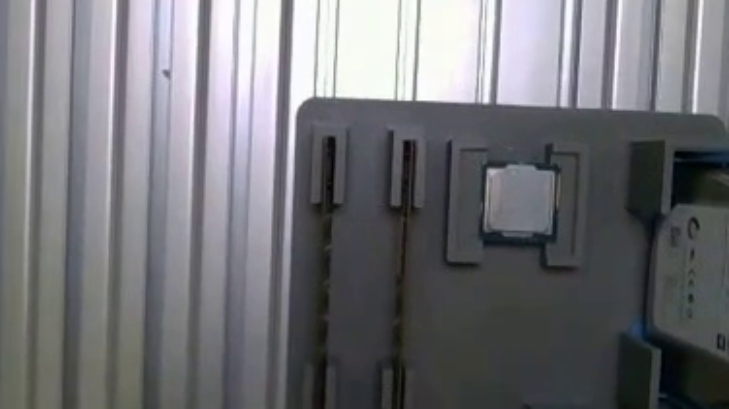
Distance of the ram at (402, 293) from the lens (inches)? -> 14.3 in
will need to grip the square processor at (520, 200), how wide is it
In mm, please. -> 33 mm
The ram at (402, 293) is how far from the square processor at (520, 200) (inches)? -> 2.8 in
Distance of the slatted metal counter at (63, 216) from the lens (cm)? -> 37.1 cm
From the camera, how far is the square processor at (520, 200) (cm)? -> 35.5 cm
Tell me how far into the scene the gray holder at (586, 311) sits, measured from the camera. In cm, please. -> 36.9 cm
